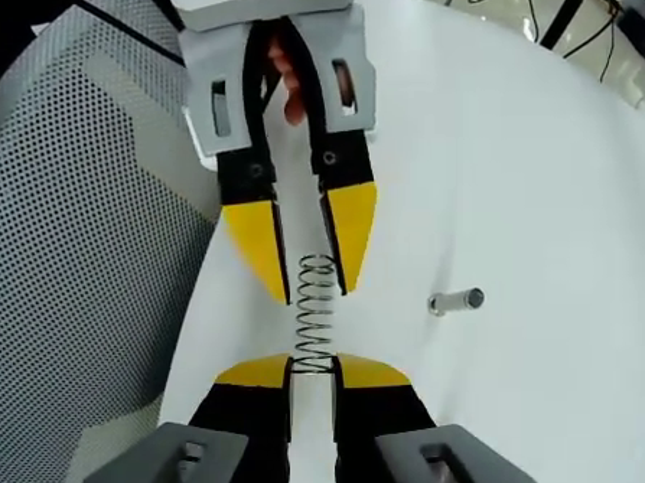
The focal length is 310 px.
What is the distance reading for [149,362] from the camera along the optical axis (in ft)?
0.673

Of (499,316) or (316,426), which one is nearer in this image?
(316,426)

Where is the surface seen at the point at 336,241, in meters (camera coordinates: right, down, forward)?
(0.006, 0.000, 0.125)

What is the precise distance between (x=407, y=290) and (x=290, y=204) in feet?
0.348

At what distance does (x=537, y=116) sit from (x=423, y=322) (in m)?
0.262

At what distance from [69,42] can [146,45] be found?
5.7 cm

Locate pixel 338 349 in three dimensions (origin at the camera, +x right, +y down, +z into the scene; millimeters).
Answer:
(11, 73, 198)

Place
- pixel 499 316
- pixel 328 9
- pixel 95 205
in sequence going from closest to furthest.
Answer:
1. pixel 328 9
2. pixel 95 205
3. pixel 499 316

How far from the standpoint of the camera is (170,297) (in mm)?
221

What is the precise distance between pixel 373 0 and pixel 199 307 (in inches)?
15.96

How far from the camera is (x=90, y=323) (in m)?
0.156

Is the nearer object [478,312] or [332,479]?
[332,479]

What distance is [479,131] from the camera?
24.7 cm

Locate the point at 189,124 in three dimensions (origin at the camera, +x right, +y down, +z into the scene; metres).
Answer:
(-0.055, -0.049, 0.113)

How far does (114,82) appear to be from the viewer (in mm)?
138

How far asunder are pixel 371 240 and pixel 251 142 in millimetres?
128

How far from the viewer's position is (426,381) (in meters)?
0.191

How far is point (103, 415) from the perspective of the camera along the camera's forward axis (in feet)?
0.535

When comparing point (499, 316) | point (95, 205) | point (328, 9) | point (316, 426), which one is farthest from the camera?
point (499, 316)

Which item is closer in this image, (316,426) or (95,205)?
(95,205)

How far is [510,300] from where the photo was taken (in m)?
0.206

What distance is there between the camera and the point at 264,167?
4.63 inches

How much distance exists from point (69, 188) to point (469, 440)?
8.32 inches
